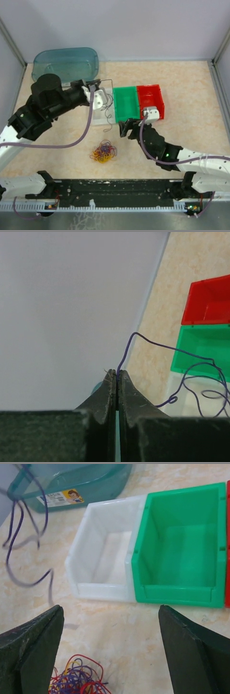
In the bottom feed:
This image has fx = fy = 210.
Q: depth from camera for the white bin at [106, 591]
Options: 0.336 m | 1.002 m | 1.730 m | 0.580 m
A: 0.336 m
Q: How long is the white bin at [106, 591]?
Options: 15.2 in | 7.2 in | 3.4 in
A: 7.2 in
